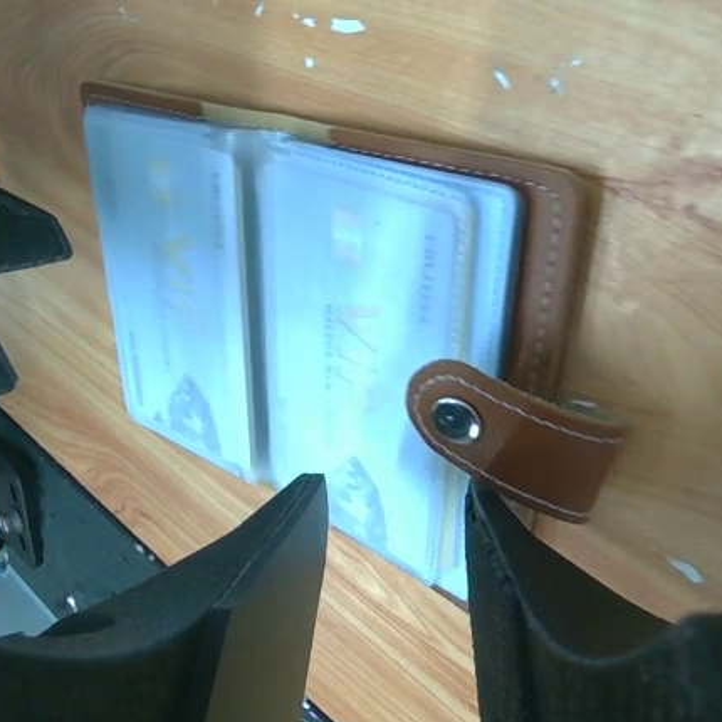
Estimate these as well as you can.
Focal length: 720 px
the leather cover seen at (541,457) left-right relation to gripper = Right
